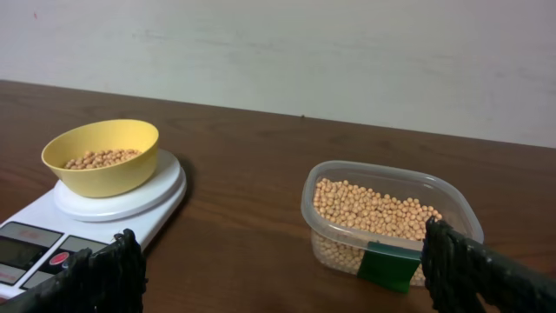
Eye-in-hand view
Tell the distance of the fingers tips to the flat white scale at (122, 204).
Close to 26.4 cm.

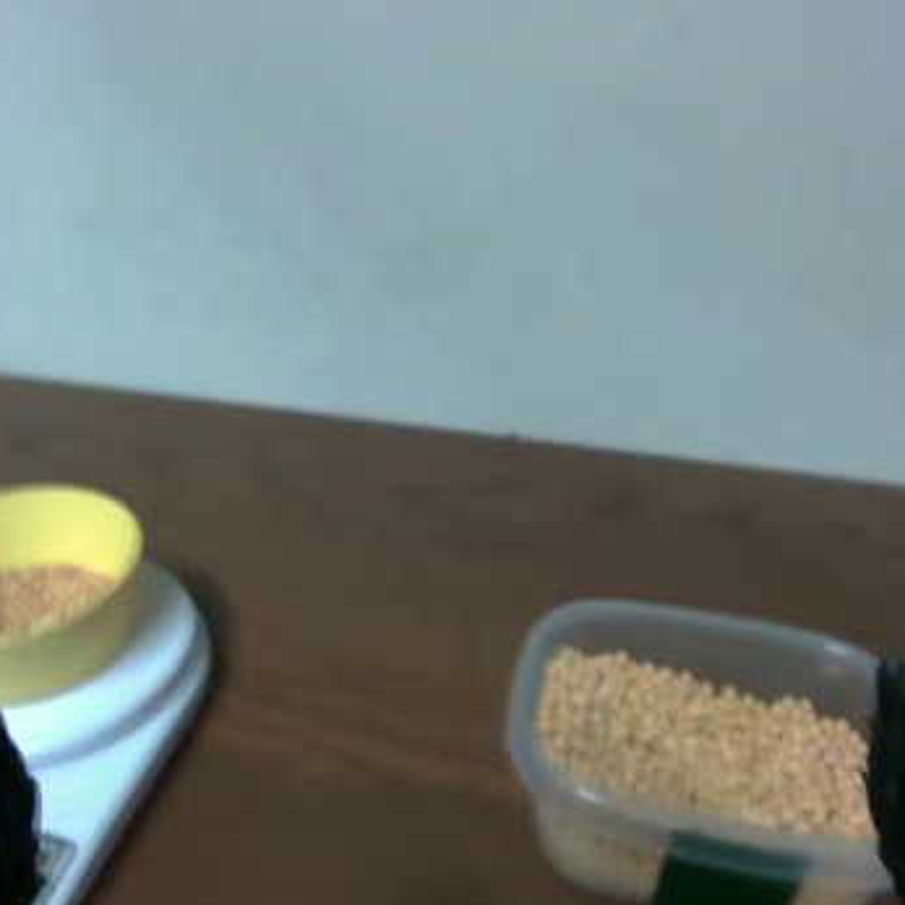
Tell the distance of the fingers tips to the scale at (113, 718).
Close to 30.8 cm.

